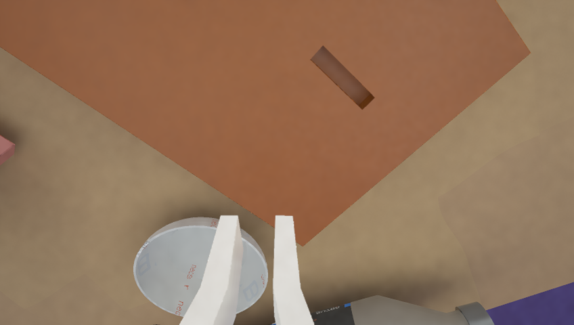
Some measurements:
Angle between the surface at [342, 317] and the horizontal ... 73°
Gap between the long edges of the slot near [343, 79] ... 0.008 metres
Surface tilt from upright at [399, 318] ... 2°
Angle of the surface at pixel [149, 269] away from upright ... 31°
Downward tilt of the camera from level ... 61°
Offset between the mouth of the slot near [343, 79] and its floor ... 0.007 metres
